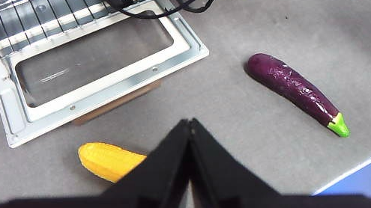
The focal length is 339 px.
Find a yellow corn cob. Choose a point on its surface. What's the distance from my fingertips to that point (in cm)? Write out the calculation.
Where the fingertips would meet: pixel (191, 142), depth: about 12.3 cm
Yellow corn cob: pixel (109, 161), depth: about 41.9 cm
Ahead = object depth - fingertip depth = 41.9 - 12.3 = 29.6 cm
Right of the fingertips: about -9.8 cm
Down from the fingertips: about 9.5 cm
Distance = sqrt(ahead^2 + right^2 + down^2) = sqrt(29.6^2 + (-9.8)^2 + 9.5^2) = 32.6 cm
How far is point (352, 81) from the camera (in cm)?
52.8
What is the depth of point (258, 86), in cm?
52.4
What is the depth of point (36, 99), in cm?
51.4
